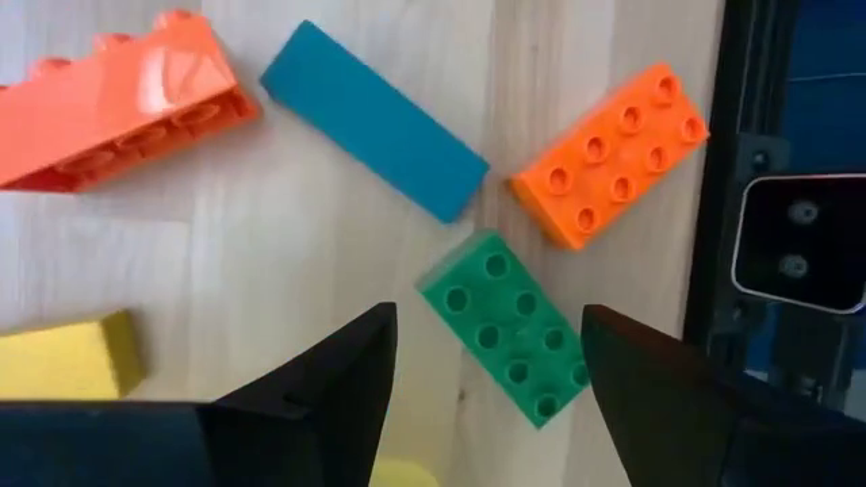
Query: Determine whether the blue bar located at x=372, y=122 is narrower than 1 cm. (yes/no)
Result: no
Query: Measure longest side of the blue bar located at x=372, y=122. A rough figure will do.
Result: around 7 cm
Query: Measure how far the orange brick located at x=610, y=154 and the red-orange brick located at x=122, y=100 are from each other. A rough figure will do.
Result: around 14 cm
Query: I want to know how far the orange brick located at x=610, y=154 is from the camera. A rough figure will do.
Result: around 14 cm
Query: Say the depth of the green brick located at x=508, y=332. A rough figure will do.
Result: around 14 cm
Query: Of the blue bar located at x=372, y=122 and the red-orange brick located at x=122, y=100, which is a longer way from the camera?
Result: the blue bar
